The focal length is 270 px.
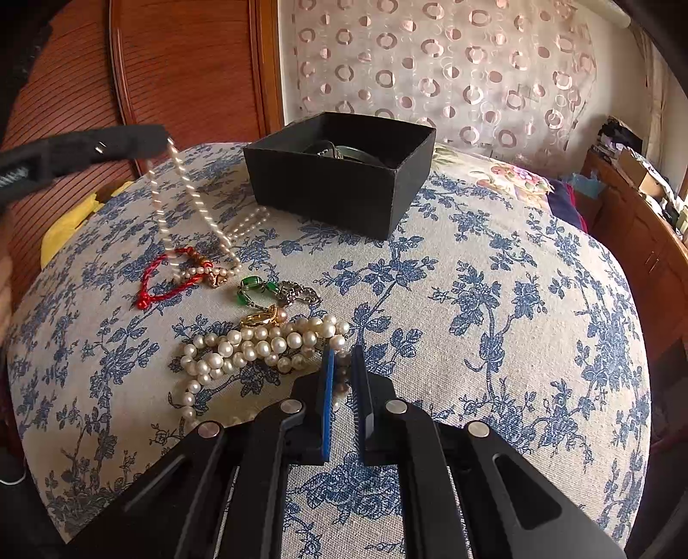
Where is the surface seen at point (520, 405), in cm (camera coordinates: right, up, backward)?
(9.4, -6.1, -10.7)

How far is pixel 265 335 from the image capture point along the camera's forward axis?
0.13 meters

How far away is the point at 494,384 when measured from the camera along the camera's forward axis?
0.382 feet

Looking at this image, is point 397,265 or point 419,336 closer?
point 419,336

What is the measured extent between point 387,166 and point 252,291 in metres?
0.18

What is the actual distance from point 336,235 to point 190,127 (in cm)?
102.6

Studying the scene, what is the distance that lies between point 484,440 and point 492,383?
0.07 metres

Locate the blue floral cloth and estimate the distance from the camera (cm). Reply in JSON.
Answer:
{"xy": [495, 279], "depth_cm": 16.3}

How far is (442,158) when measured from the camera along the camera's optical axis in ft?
3.23

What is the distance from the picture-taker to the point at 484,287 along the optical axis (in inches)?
6.25

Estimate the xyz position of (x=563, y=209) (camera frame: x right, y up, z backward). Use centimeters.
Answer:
(91.7, 33.4, -77.5)

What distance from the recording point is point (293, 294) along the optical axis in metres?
0.16

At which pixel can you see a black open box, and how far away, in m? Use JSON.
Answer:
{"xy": [340, 176], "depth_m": 0.161}

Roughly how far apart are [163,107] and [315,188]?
3.122 ft

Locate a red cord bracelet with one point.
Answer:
(168,279)

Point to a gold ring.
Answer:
(262, 318)

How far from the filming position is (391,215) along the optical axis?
0.549ft

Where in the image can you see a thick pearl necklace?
[258,344]

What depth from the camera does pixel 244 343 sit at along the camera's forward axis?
130 mm

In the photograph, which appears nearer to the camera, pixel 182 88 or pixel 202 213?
pixel 202 213

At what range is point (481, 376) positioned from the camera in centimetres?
12.0

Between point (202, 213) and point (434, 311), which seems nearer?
point (434, 311)
